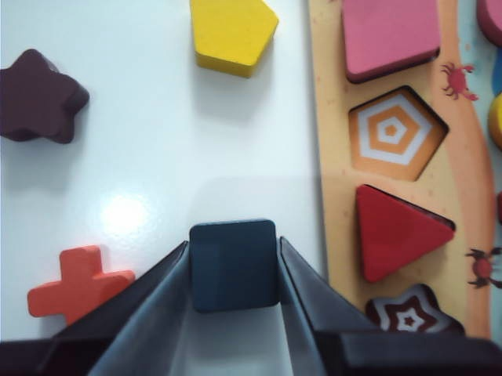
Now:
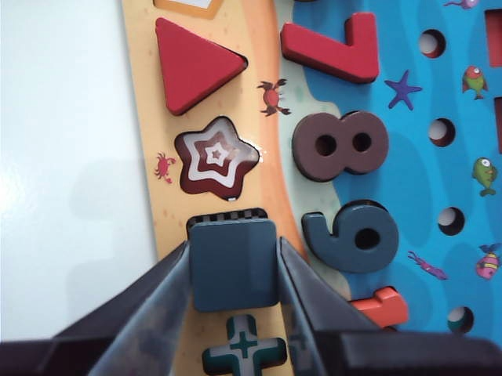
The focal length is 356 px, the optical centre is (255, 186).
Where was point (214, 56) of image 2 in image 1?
[420, 227]
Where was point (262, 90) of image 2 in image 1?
[473, 261]
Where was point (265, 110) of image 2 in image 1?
[476, 284]
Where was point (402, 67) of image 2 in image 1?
out of view
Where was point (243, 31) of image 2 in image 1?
[452, 195]
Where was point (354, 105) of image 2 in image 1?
out of view
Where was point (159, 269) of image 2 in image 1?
on the gripper
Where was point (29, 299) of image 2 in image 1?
out of view
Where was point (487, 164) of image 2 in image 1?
out of view
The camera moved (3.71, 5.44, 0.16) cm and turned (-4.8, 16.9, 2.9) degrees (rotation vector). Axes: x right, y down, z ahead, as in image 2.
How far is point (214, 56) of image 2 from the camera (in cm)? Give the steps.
Match in image 1: (420, 227)
Lens distortion: small
Without the rotation = (420, 227) rotated by (4.8, -16.9, -2.9) degrees = (305, 190)
Disparity in y = 190 - 56 = 134 px
Pixels from centre = 190 - 186 = 4 px
Depth = (focal length · move down - pixels from centre · move ahead) / disparity = (356 · 5.44 - 4 · 0.16) / 134 = (1936.64 - 0.64) / 134 = 1936 / 134 = 14.4 cm
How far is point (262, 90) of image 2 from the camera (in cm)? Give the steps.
Match in image 1: (473, 261)
Lens distortion: small
Without the rotation = (473, 261) rotated by (4.8, -16.9, -2.9) degrees = (348, 216)
Disparity in y = 216 - 90 = 126 px
Pixels from centre = 216 - 186 = 30 px
Depth = (focal length · move down - pixels from centre · move ahead) / disparity = (356 · 5.44 - 30 · 0.16) / 126 = (1936.64 - 4.8) / 126 = 1931.84 / 126 = 15.3 cm
